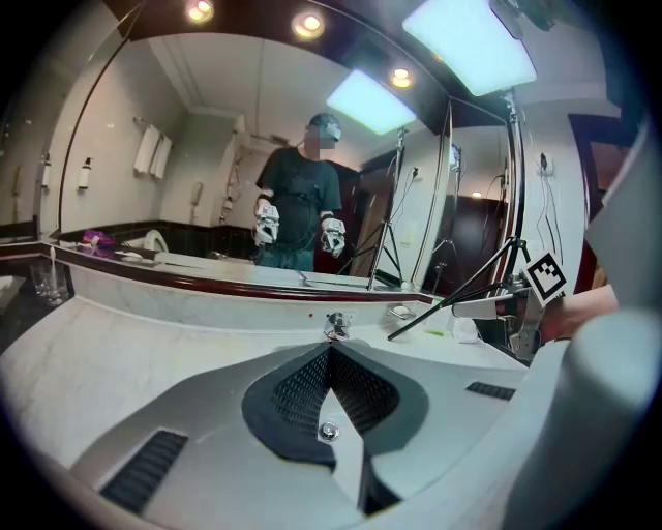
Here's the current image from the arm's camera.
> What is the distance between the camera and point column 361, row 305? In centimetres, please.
It's roughly 47.8 centimetres from the lens.
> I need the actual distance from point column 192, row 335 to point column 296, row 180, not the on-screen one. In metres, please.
About 0.870 metres.
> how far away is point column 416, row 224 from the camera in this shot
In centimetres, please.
95.1 centimetres or so.
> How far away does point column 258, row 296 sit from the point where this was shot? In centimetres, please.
I'd estimate 34.0 centimetres.
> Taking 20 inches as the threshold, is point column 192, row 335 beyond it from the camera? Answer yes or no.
no
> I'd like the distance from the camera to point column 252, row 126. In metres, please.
Somewhere near 1.291 metres.
